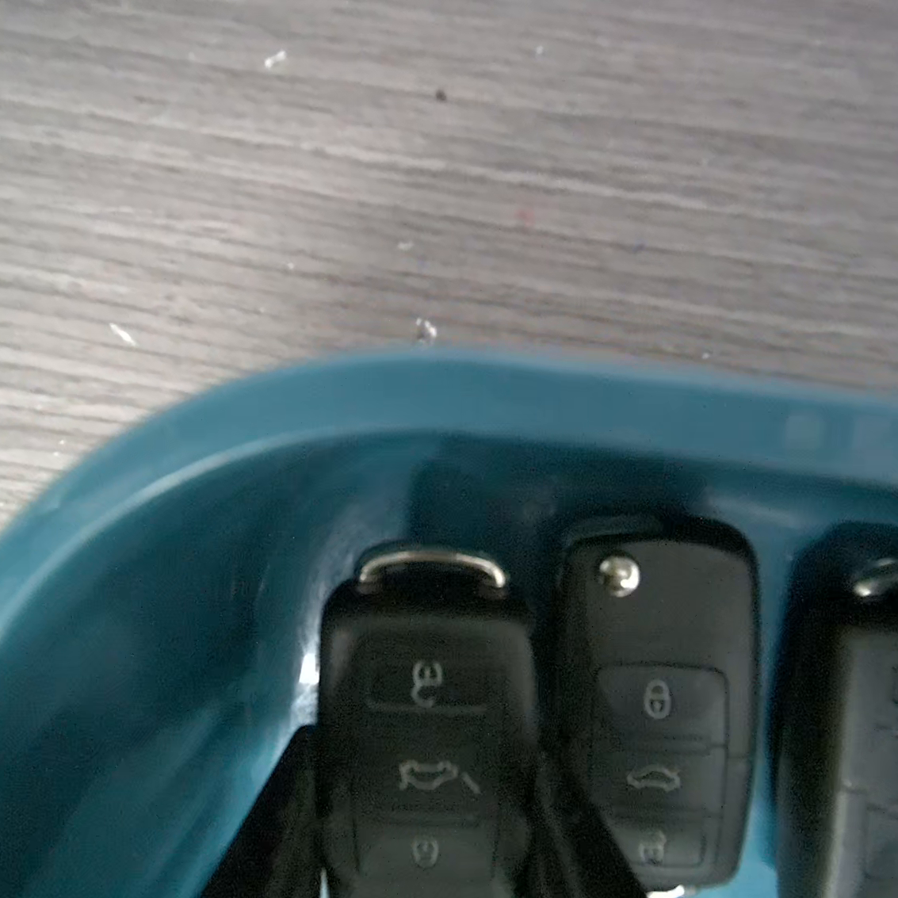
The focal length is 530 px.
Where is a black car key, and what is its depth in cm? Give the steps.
Pixel: (426, 684)
Endpoints: (318, 732), (536, 732)
Size in pixels = 536 - 318 = 218 px
Real size ≈ 3.1 cm
Distance = focal length × real size / size in pixels = 530 × 3.1 / 218 = 7.5 cm
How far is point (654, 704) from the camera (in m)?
0.08
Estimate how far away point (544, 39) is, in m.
0.09
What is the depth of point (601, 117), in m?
0.09
